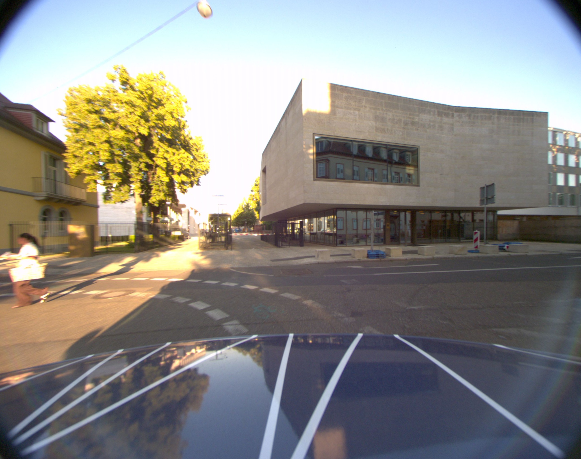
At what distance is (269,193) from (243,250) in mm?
7640

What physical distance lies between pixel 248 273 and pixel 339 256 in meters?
5.96

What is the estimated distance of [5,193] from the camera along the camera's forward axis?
11.7 metres

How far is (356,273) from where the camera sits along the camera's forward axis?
315 inches

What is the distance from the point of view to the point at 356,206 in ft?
43.0

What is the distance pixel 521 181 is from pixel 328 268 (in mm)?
18499

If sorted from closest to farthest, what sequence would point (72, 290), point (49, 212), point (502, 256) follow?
1. point (72, 290)
2. point (502, 256)
3. point (49, 212)

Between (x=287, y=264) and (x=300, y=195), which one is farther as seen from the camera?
(x=300, y=195)

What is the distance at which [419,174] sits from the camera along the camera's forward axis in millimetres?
14351

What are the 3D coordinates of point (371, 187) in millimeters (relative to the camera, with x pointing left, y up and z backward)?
(-5242, 2887, -13336)

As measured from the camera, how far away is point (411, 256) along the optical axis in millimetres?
11798

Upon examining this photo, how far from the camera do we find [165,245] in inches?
777

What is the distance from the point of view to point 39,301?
440cm

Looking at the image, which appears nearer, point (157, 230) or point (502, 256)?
point (502, 256)

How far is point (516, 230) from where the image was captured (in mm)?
20570

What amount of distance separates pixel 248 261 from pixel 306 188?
541 centimetres

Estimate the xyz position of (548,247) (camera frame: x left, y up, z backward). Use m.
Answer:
(-19.28, -1.16, -15.31)

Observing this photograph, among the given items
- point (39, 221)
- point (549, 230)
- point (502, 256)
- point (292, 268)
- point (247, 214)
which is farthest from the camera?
point (247, 214)

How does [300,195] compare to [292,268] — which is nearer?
[292,268]

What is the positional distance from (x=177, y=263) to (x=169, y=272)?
1.97 m

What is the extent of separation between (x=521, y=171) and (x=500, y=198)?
286 cm

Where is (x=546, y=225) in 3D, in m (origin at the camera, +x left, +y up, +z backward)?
(-23.35, 0.60, -18.67)

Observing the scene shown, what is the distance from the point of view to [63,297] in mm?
5427
